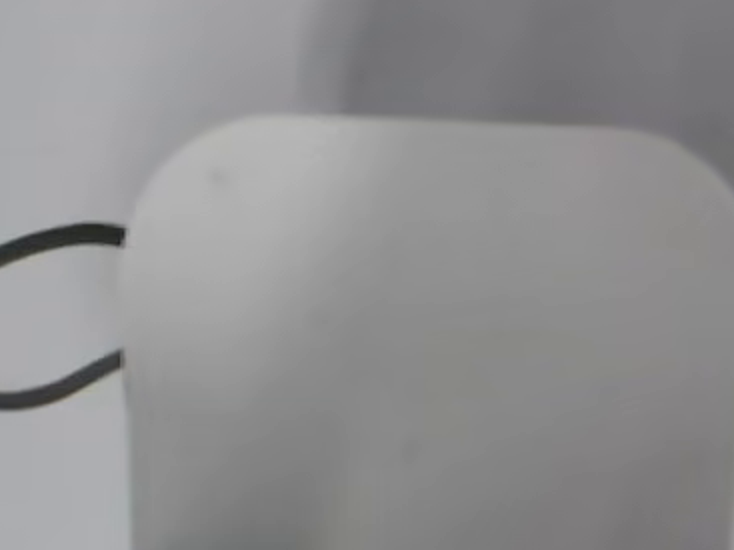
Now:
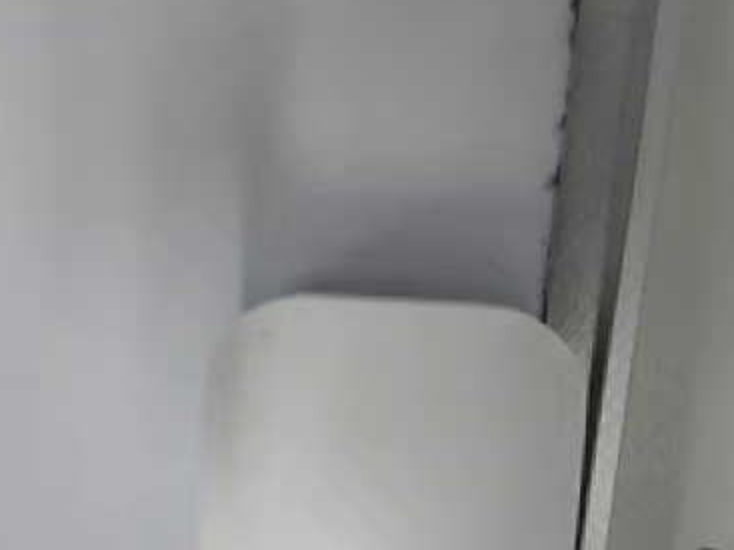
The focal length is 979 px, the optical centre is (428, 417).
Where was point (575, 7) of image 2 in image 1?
out of view
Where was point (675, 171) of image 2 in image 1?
out of view
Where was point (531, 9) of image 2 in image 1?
out of view
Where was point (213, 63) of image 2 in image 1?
out of view
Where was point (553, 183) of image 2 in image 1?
out of view
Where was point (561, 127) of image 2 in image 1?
out of view
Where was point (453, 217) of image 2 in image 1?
out of view
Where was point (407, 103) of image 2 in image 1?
out of view
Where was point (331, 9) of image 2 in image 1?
out of view
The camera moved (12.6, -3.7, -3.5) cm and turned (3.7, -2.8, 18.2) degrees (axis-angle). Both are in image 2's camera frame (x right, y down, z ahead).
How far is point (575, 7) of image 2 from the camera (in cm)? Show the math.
In image 1: out of view, so can't triangulate
Depth ~ 17.3 cm
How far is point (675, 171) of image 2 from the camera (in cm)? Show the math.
In image 1: out of view, so can't triangulate
Depth ~ 18.4 cm
